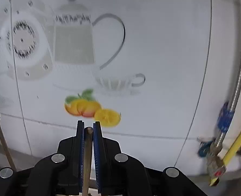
How much further away from here is the point at <176, 163> than the point at <191, 6>? 12.4 centimeters
How much further away from here is the point at <209, 188> than the point at <53, 174>? 26.9 centimeters
How much further away from here is the point at <201, 179> than the point at <57, 15>? 11.3 centimeters
What depth does the camera see the point at <23, 23> at? 22.2 centimeters
What's the spatial distance between the point at <53, 174> and the point at <23, 23>? 25.8 centimeters
what is distance between the point at <176, 163> and the point at <191, 6> 29.6 centimeters
